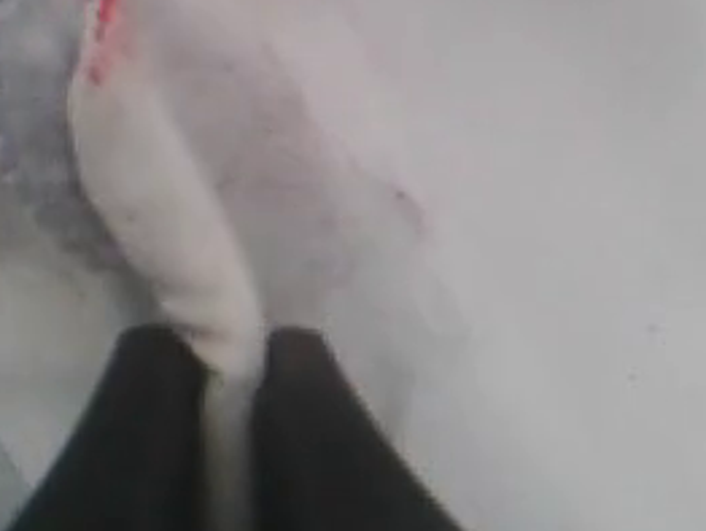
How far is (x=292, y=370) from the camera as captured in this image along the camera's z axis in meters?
0.109

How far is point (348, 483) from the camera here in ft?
0.301

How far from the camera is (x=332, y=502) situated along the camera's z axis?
0.293 ft

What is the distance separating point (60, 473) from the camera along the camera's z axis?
94 mm

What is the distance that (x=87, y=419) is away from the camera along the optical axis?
10.0cm

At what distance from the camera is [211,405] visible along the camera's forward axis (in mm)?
105
